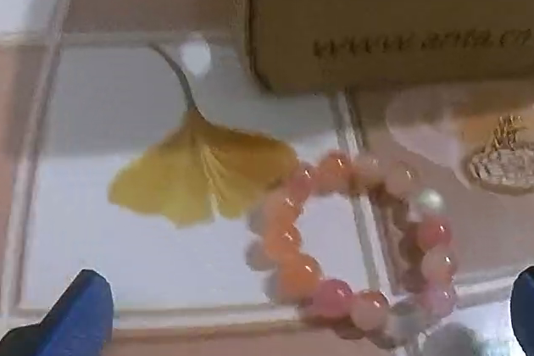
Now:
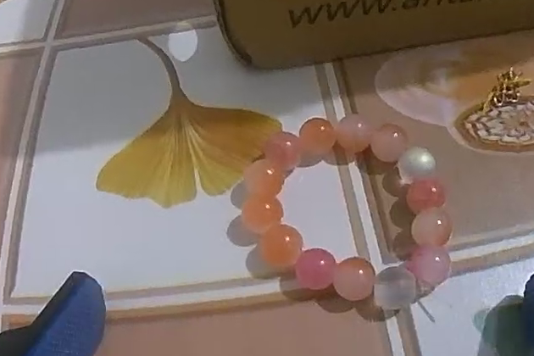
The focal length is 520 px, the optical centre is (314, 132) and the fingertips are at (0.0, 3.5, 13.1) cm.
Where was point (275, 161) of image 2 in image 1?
[293, 190]
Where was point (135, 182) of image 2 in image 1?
[148, 198]
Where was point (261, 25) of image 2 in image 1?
[285, 53]
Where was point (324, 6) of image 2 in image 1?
[348, 39]
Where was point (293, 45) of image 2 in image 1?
[312, 74]
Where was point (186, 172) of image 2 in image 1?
[201, 193]
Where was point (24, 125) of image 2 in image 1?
[28, 125]
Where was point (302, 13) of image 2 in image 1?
[326, 44]
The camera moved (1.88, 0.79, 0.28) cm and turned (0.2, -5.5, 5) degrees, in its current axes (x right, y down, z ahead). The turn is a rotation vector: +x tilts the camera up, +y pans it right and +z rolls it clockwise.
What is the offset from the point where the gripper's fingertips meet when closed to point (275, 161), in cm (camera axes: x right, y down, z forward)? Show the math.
In image 1: (293, 190)
Lens distortion: small
With the camera's turn undone = (293, 190) rotated by (-0.2, 5.5, -5) degrees = (348, 191)
Parallax in x = 348 - 275 = 73 px
Pixels from centre = 348 - 314 = 34 px
Depth = (focal length × move right - pixels from centre × move ahead) / parallax = (520 × 1.88 - 34 × 0.28) / 73 = (977.6 - 9.52) / 73 = 968.08 / 73 = 13.3 cm
Right of the camera = (x - centre x) × depth / focal length = (275 - 314) × 13.3 / 520 = -1.0 cm
Down from the camera = (y - centre y) × depth / focal length = (161 - 132) × 13.3 / 520 = 0.7 cm
Offset = (right, down, depth) - fingertips = (-1.0, 0.7, 13.3) - (0.0, 3.5, 13.1) = (-1.0, -2.8, 0.2) cm
Between the fingers? no
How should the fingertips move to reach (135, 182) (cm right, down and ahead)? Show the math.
In image 1: (148, 198)
Lens distortion: small
With the camera's turn undone = (148, 198) rotated by (-0.2, 5.5, -5) degrees = (208, 210)
Parallax in x = 208 - 135 = 73 px
Pixels from centre = 208 - 314 = -106 px
Depth = (focal length × move right - pixels from centre × move ahead) / parallax = (520 × 1.88 - (-106) × 0.28) / 73 = (977.6 - (-29.68)) / 73 = 1007.28 / 73 = 13.8 cm
Right of the camera ≈ -5.0 cm
Down from the camera ≈ 1.4 cm
Offset = (right, down, depth) - fingertips = (-5.0, 1.4, 13.8) - (0.0, 3.5, 13.1) = (-5.0, -2.1, 0.7) cm
Between the fingers? maybe
